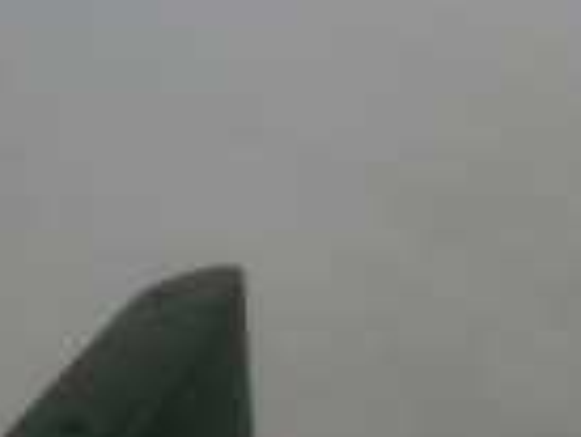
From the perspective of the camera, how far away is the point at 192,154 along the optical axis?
0.21 m

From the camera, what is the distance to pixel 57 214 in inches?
8.06

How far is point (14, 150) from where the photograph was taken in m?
0.22

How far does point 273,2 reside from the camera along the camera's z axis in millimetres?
230

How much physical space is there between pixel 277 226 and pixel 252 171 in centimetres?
1.6

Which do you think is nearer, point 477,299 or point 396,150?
point 477,299

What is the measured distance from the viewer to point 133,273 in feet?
0.63

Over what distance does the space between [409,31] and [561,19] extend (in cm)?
3.6

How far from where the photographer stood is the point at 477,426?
0.16 m

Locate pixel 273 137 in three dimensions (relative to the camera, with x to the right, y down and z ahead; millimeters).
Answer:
(-3, -17, 205)

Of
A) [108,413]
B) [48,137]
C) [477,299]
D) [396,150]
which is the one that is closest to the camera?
[108,413]

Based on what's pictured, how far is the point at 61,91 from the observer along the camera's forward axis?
0.23 metres

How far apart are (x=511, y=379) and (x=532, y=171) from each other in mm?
48

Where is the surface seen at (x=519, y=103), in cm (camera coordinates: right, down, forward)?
(5.0, -2.5, 19.8)

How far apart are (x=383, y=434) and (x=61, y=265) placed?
0.252ft

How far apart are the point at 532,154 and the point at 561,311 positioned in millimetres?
38

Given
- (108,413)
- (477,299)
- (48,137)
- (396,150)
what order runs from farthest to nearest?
(48,137) > (396,150) > (477,299) > (108,413)

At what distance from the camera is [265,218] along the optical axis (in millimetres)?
193

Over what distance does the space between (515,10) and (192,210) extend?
3.48 inches

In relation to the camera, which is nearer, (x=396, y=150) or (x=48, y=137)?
(x=396, y=150)

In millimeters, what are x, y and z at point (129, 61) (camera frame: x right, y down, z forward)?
(-36, -36, 227)

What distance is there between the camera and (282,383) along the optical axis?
0.562 ft

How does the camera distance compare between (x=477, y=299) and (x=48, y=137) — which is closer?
(x=477, y=299)
